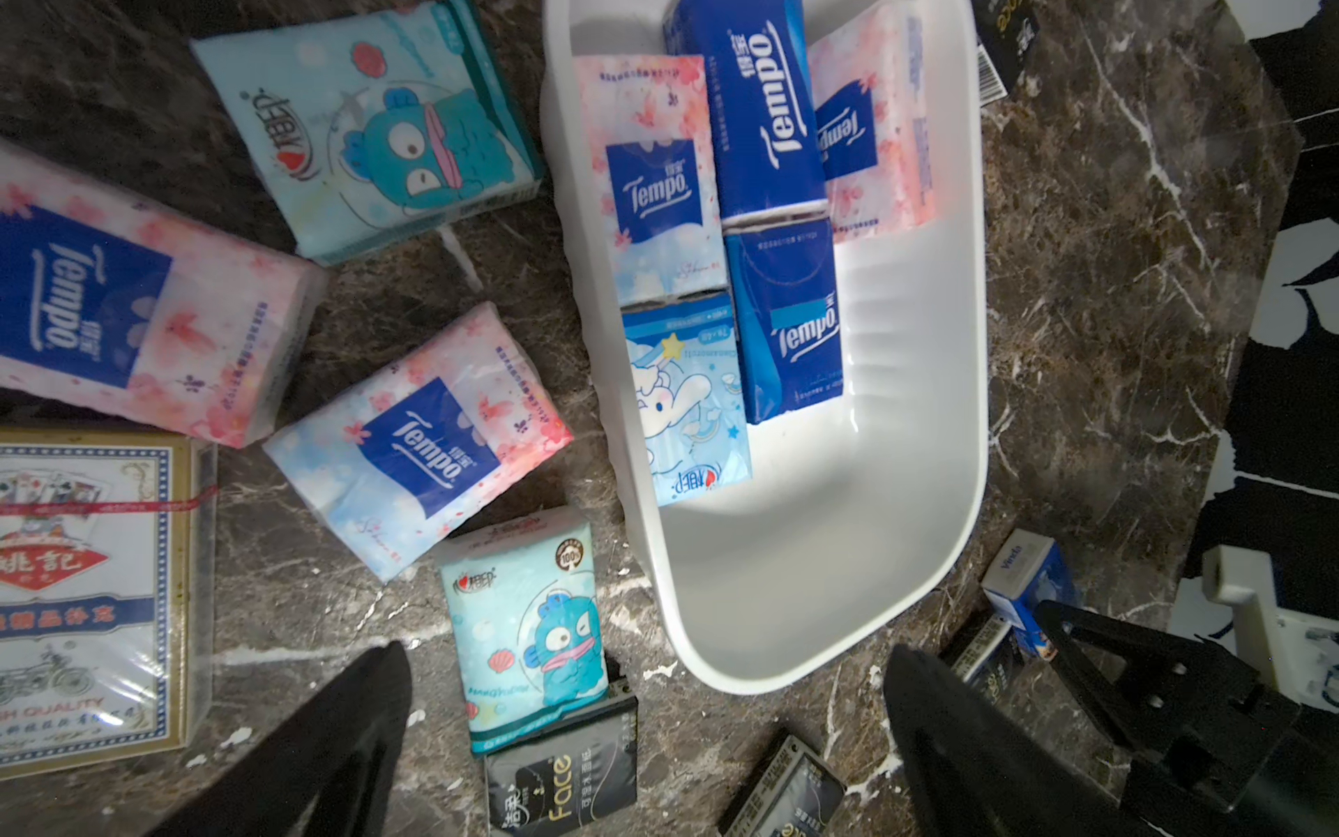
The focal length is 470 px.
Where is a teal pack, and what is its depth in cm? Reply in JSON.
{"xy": [369, 106], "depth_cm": 12.9}
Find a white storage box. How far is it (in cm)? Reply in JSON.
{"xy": [792, 559], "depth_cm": 23.4}
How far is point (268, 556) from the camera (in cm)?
15.6
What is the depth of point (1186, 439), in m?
0.460
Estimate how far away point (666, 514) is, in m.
0.217
